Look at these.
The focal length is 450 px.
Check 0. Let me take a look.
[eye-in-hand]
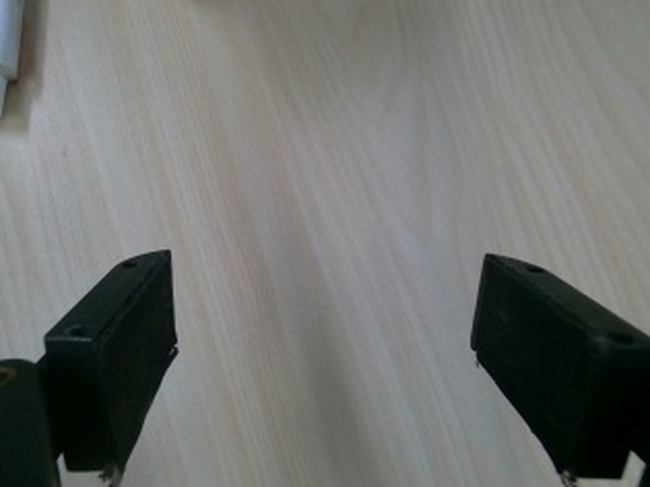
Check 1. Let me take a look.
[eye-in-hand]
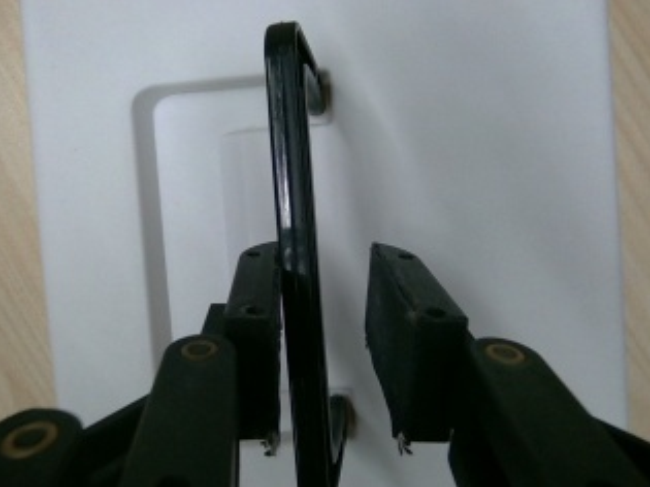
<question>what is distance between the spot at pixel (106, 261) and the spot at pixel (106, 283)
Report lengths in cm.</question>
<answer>0.7 centimeters</answer>
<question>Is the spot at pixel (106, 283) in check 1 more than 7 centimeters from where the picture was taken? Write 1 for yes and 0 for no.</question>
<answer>1</answer>
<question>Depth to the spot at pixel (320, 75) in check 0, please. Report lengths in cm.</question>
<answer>20.8 centimeters</answer>
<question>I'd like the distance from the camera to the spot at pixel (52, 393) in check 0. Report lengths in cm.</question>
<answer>6.2 centimeters</answer>
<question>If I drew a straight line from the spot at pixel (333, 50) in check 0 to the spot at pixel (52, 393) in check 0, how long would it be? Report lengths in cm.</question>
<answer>19.0 centimeters</answer>
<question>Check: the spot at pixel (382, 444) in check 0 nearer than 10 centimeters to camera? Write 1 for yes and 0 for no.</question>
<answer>0</answer>
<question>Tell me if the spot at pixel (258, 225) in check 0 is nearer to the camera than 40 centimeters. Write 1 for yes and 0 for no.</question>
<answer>1</answer>
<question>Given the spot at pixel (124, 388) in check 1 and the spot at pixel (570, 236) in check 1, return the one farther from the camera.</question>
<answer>the spot at pixel (570, 236) in check 1</answer>
